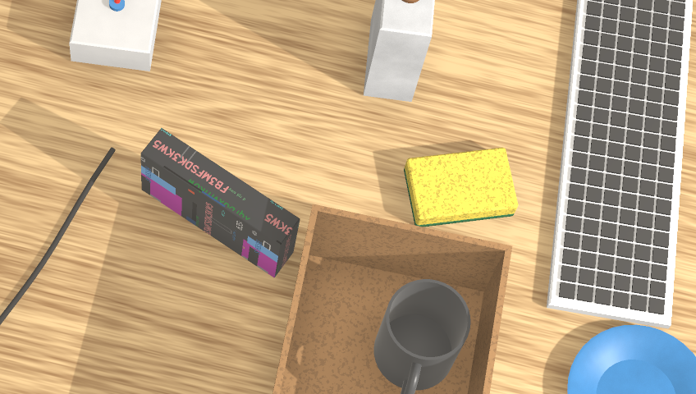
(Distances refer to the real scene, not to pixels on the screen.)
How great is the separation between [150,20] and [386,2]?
264 millimetres

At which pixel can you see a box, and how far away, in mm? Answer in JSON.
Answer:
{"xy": [218, 203], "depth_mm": 1657}

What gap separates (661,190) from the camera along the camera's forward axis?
1798 mm

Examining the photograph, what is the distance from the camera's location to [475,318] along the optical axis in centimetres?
173.3

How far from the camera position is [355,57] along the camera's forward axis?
1.844 meters

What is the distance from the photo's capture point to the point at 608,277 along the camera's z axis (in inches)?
68.98

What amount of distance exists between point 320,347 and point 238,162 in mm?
223

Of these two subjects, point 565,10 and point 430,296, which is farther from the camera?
point 565,10

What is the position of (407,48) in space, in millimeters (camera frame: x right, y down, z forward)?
(61, -153, 1718)

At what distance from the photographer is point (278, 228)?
165.3cm

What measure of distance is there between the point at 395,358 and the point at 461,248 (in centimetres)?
12.7

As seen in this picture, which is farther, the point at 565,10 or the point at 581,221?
the point at 565,10

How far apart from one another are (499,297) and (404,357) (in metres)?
0.109

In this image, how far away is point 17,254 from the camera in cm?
171.2

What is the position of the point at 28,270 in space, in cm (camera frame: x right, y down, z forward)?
(-32.6, 7.5, 170.7)

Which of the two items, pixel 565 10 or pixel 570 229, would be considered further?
pixel 565 10

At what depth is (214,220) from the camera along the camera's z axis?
1.699 m

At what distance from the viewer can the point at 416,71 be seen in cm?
176.1
